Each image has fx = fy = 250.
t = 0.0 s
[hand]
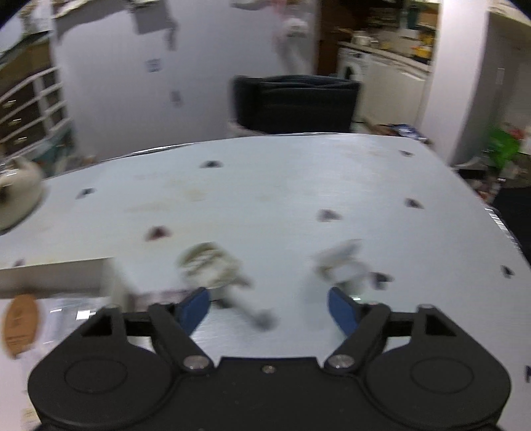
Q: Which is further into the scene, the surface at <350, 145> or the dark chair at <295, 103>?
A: dark chair at <295, 103>
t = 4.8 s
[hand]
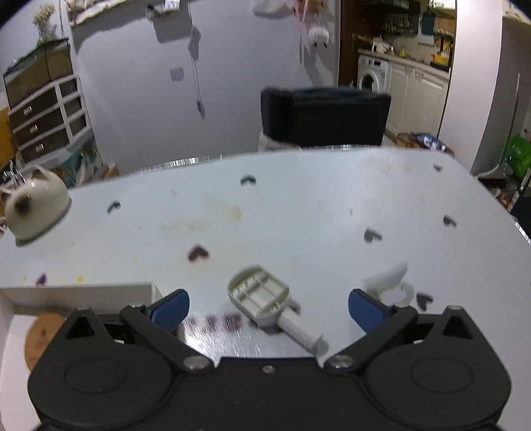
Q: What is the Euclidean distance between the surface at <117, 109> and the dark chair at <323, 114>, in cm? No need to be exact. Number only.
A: 89
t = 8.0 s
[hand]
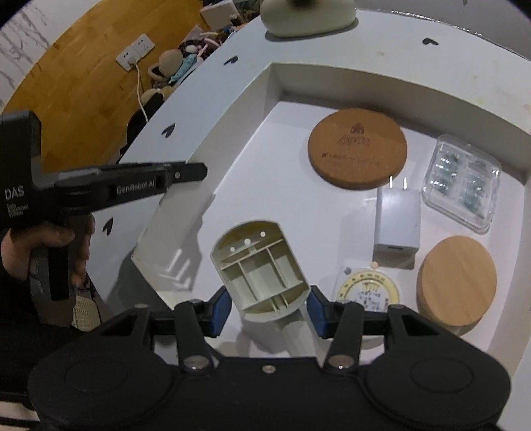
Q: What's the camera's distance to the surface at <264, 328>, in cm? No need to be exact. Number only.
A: 19
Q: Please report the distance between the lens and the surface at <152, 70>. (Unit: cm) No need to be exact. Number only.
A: 74
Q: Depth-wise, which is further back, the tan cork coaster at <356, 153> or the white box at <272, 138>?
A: white box
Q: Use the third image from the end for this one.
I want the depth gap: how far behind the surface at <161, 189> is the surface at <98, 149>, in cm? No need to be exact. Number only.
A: 57
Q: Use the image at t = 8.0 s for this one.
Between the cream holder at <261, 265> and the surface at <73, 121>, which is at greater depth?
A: surface at <73, 121>
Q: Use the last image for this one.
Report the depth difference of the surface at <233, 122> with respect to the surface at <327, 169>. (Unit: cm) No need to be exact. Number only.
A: 3
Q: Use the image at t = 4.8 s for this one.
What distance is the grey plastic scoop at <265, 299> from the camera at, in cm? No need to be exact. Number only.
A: 24
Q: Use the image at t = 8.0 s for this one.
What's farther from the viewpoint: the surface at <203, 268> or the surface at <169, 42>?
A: surface at <169, 42>
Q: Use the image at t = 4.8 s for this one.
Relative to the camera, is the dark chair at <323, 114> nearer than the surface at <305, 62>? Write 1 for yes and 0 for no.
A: 1
